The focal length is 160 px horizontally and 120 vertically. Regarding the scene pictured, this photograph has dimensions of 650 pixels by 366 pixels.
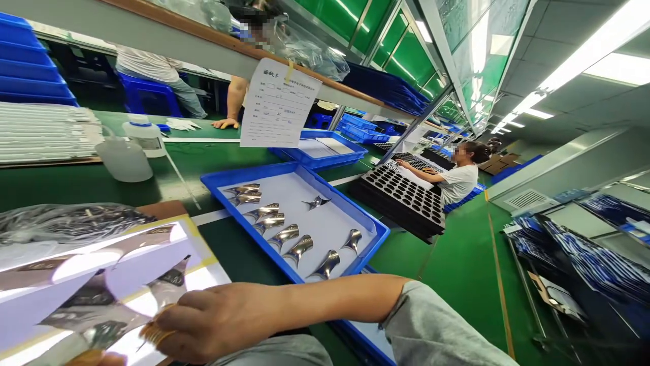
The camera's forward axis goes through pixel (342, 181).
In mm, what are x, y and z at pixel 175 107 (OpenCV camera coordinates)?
(-1812, -1065, 1755)

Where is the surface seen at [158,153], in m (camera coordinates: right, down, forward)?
(-0.656, -0.132, 0.576)

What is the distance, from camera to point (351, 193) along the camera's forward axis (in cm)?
77.9

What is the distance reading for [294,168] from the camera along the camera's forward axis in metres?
0.76

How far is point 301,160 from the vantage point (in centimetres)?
77.2

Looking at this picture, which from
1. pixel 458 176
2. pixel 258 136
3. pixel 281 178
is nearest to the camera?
pixel 258 136

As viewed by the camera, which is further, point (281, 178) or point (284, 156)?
point (284, 156)

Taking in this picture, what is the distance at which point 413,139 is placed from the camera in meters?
0.93

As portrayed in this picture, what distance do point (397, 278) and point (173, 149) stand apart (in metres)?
0.95

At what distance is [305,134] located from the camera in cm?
111.5

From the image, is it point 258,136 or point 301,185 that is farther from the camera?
point 301,185

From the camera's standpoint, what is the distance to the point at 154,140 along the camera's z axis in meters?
0.55

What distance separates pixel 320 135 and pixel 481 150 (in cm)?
125.8

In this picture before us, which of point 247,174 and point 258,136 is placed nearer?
point 258,136

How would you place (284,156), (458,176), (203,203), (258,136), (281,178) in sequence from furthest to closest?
(458,176) > (284,156) > (281,178) > (203,203) > (258,136)

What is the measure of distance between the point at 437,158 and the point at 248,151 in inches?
89.18

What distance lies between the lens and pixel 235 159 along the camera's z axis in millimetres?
807

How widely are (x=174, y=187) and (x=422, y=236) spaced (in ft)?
3.28

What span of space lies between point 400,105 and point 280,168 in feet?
1.88

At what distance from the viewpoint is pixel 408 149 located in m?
1.04

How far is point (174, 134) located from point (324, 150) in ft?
2.36

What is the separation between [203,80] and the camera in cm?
276.6

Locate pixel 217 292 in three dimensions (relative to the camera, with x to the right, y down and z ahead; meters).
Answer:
(-0.154, 0.181, 0.199)
